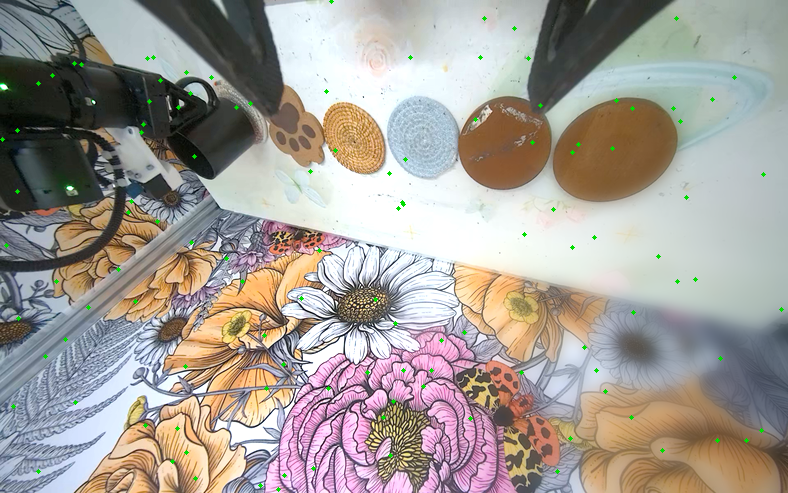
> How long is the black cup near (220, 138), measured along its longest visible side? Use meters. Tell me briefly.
0.126 m, roughly.
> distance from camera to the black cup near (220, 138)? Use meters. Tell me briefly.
It's about 0.425 m away.
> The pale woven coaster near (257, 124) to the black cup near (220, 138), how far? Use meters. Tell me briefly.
Estimated: 0.077 m.
